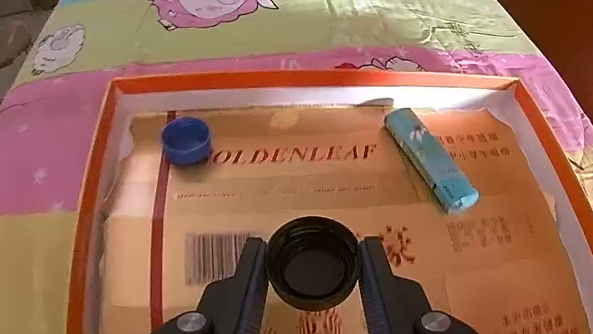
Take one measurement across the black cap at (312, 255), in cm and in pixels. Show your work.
Actual span: about 3.1 cm
Endpoints: (312, 216), (312, 312)
Apparent span = 312 - 216 = 96 px
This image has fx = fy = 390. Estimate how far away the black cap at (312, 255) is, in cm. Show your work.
Depth = focal length * actual span / apparent span = 390 * 3.1 / 96 = 12.6 cm
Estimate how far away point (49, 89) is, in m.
0.25
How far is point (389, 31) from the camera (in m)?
0.35
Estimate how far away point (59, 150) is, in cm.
21.9
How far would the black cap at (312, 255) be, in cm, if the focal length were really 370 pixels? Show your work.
Depth = focal length * actual span / apparent span = 370 * 3.1 / 96 = 11.9 cm
